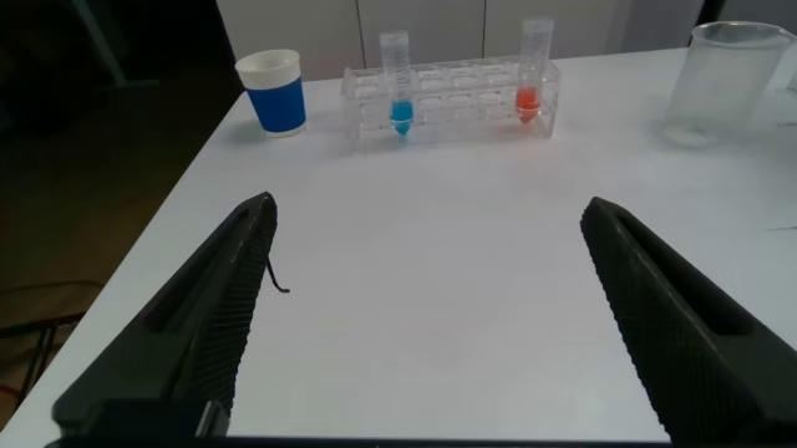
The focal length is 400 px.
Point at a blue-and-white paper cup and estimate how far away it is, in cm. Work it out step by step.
Location: (269, 72)
Edge pixels: (266, 51), (275, 136)
Span in pixels = sqrt((275 - 266)^2 + (136 - 51)^2) = 85 px
Physical span: about 10.5 cm
Depth = focal length * physical span / span in pixels = 400 * 10.5 / 85 = 49.4 cm
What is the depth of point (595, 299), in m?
0.292
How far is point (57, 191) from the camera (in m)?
1.937
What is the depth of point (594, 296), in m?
0.293
